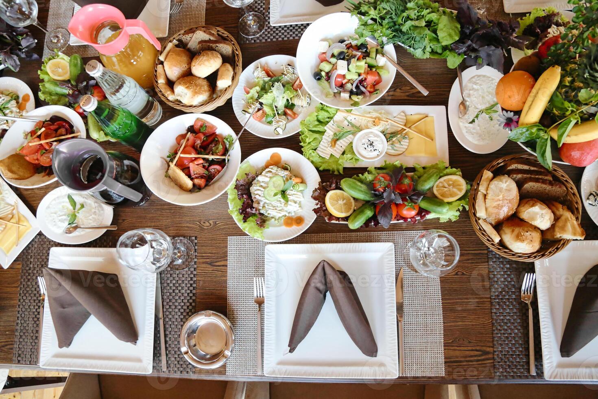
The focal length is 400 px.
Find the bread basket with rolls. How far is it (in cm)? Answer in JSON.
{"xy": [525, 208], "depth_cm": 77.9}
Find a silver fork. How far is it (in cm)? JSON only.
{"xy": [527, 300], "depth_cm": 82.3}
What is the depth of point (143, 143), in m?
0.93
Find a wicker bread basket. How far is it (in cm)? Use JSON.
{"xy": [546, 245], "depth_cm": 79.1}
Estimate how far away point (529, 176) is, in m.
0.80
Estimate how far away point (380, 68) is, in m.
0.89
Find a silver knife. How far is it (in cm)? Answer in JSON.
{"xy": [400, 318], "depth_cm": 83.3}
